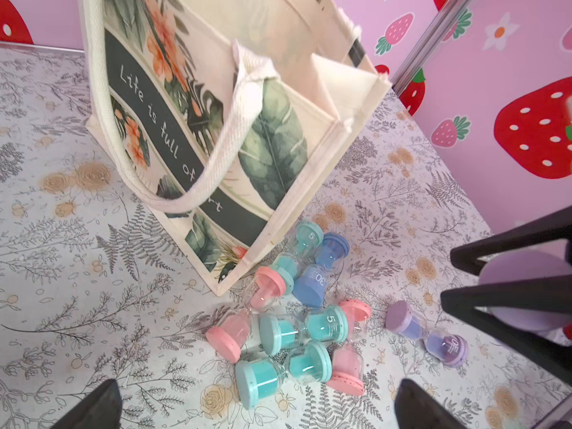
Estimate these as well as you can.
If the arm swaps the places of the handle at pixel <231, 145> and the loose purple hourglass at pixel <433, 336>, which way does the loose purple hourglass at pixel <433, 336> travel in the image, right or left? left
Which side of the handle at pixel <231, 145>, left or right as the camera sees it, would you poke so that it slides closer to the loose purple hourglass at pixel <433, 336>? left
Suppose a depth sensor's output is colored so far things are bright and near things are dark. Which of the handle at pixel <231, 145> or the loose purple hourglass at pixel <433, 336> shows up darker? the handle
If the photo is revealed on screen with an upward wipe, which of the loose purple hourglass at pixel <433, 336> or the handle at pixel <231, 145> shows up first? the loose purple hourglass
